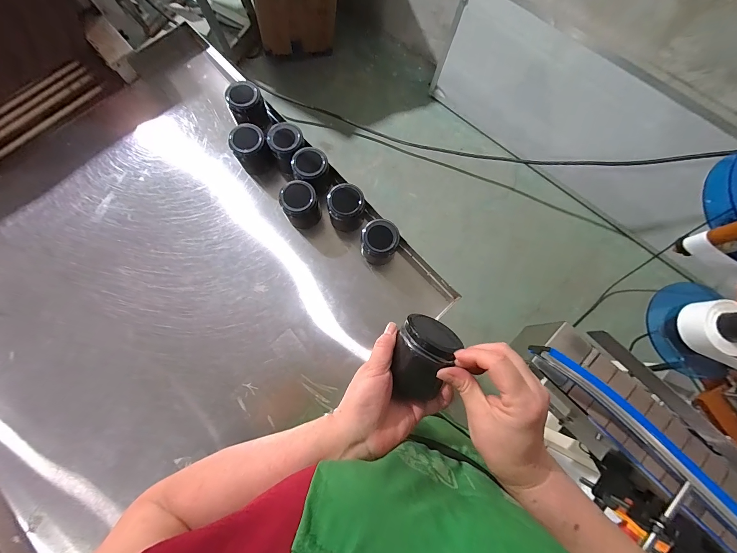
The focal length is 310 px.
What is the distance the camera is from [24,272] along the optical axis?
0.587 meters

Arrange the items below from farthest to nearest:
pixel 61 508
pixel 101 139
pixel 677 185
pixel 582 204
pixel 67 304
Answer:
pixel 582 204 → pixel 677 185 → pixel 101 139 → pixel 67 304 → pixel 61 508

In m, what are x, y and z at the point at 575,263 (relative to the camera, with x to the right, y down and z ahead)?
(0.830, -0.053, 1.246)

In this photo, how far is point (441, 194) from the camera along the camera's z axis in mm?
1375

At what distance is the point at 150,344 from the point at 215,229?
23.6cm

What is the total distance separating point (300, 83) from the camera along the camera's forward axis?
1.396 meters

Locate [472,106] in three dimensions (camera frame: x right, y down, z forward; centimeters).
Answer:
(46.1, -75.7, 138.4)

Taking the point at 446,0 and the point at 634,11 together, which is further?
the point at 446,0

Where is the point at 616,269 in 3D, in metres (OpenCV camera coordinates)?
(0.974, -0.027, 1.223)

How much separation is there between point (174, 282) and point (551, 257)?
1.292m

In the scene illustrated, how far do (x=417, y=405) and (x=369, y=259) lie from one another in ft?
1.065

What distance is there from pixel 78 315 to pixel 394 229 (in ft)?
1.950

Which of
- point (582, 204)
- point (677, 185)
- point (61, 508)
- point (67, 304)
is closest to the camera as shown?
point (61, 508)

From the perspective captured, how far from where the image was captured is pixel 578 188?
4.288 feet

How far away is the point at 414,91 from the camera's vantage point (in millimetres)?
1435

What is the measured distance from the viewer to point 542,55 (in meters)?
1.072

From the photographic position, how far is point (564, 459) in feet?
3.173

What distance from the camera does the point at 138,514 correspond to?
0.277 meters

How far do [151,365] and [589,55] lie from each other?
1439mm

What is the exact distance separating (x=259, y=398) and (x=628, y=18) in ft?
4.539

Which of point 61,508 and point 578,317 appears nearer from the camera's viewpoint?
point 61,508

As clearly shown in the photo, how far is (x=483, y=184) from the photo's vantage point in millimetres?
1340

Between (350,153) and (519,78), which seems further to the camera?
(350,153)
